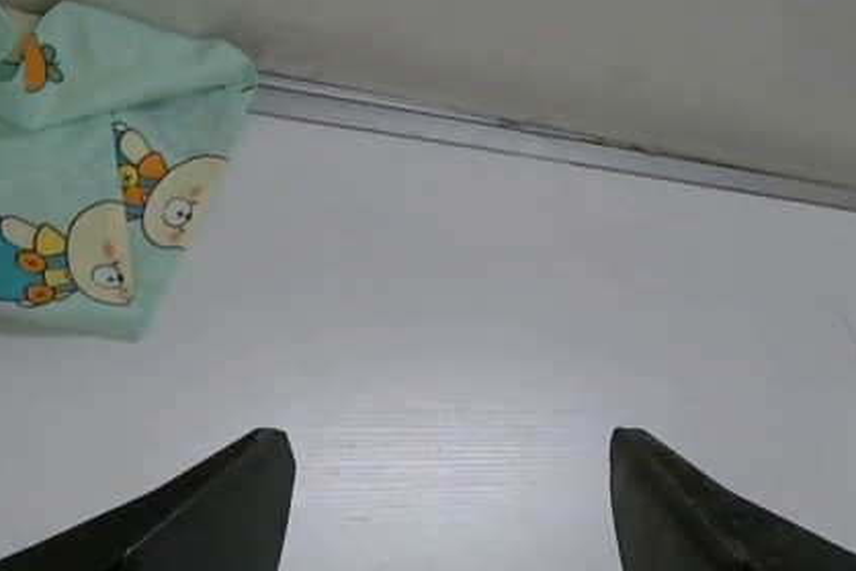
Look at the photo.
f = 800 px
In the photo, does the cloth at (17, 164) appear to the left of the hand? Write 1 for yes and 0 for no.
1

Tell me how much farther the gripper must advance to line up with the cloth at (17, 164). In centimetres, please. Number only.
29.7

